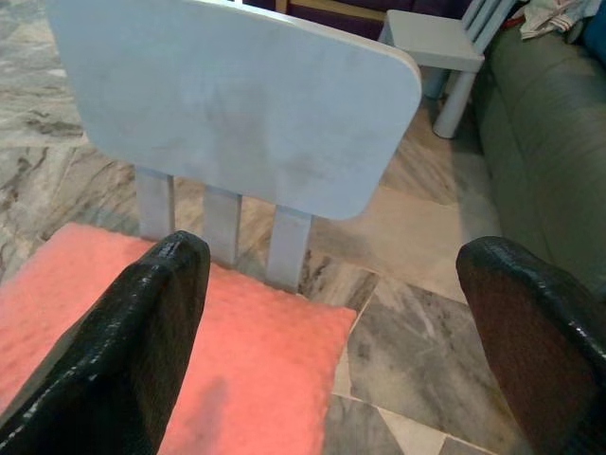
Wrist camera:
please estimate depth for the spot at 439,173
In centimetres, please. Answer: ~116.8 centimetres.
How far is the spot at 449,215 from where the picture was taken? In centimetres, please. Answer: ~106.6 centimetres.
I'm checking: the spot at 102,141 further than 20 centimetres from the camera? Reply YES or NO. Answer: YES.
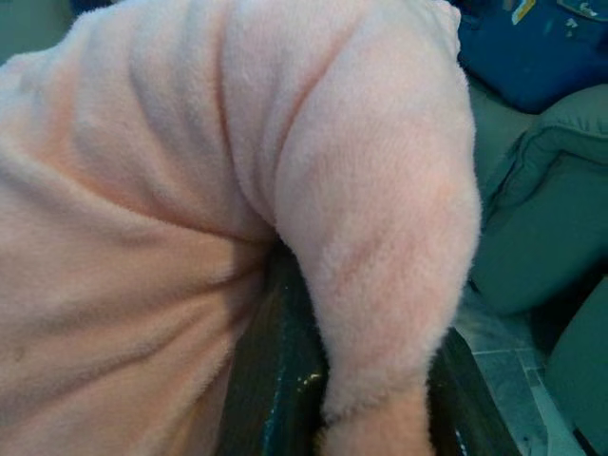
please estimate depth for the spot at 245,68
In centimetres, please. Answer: ~7.3 centimetres.
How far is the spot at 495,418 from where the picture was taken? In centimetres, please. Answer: ~6.0 centimetres.
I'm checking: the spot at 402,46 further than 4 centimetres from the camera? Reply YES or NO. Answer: YES.
